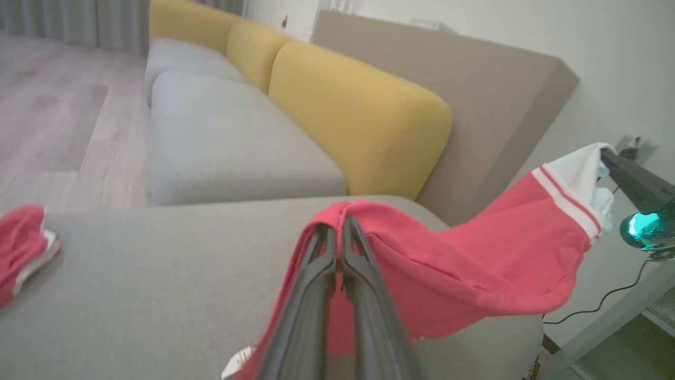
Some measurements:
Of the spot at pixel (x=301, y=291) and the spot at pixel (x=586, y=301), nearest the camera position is the spot at pixel (x=301, y=291).
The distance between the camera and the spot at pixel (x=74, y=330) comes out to twenty-six centimetres.
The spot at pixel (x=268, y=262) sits forty-two centimetres from the camera.
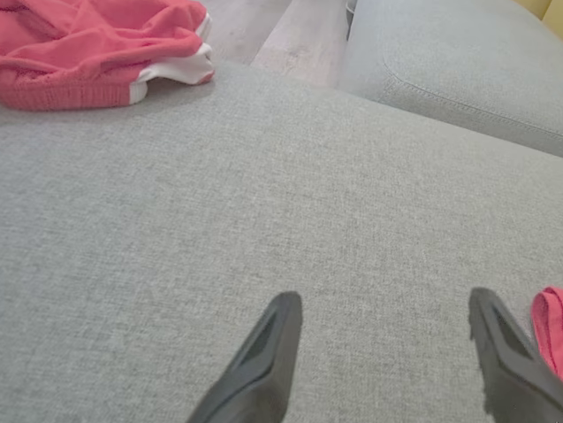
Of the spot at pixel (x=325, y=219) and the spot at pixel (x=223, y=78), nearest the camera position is the spot at pixel (x=325, y=219).
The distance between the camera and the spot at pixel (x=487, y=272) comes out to twenty-two centimetres.
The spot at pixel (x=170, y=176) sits twenty-five centimetres from the camera.
